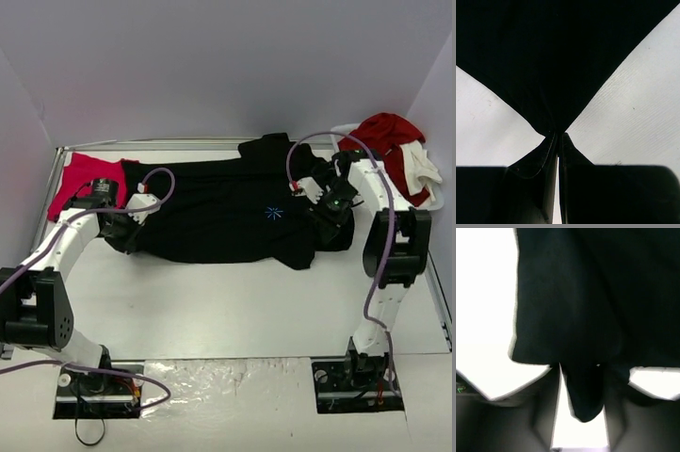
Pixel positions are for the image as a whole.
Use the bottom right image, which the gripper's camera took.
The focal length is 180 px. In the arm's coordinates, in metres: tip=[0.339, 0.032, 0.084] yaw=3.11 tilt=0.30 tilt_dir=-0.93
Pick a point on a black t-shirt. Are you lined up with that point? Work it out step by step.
Black t-shirt: at (618, 289)
Spot straight below the gripper: (579, 364)
Gap right in the image ≈ 0.025 m
Gap up in the image ≈ 0.047 m
Image right, in the arm's axes = (cos(yaw), sin(yaw)) = (cos(3.11), sin(3.11)) = (-1.000, 0.032)
Image up, in the arm's axes = (-sin(yaw), cos(yaw)) = (-0.032, -1.000)
Move = gap right * image right + gap up * image up = 0.025 * (-1.000, 0.032) + 0.047 * (-0.032, -1.000) = (-0.027, -0.046) m
New position = tip + move = (0.339, 0.032) + (-0.027, -0.046) = (0.312, -0.014) m
Distance to move = sqrt((-0.027)^2 + (-0.046)^2) = 0.053 m
Lined up (within 0.02 m)? 0.053 >= 0.02, so no
